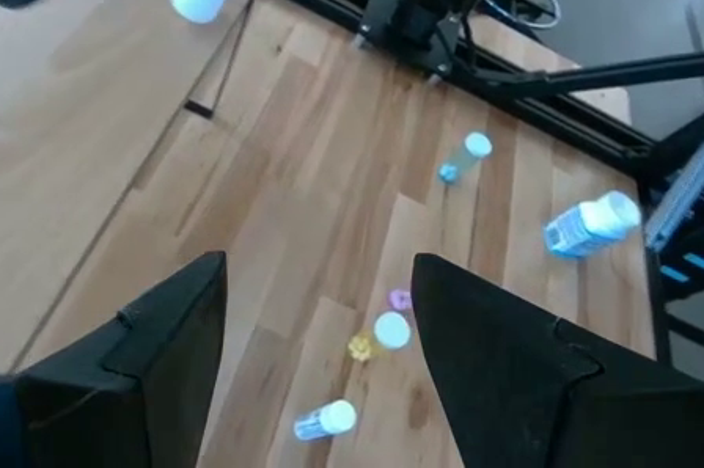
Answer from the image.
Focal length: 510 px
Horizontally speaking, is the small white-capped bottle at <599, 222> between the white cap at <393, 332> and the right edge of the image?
yes
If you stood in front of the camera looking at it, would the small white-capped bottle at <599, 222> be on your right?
no
